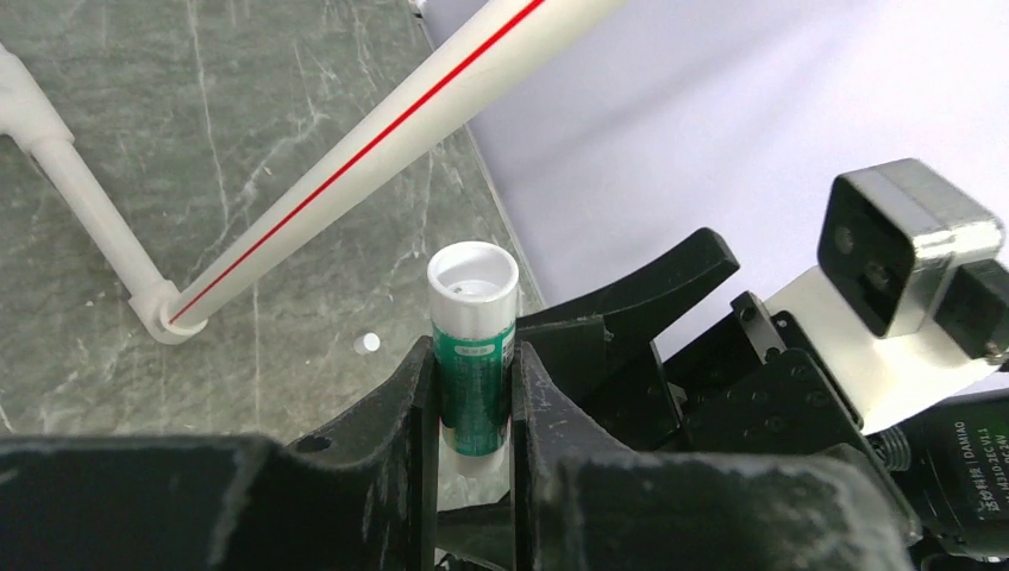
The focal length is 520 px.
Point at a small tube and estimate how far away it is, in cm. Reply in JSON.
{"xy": [471, 268], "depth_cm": 11.3}
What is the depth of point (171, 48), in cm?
49.5
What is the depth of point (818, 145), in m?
0.589
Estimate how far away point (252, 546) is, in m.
0.039
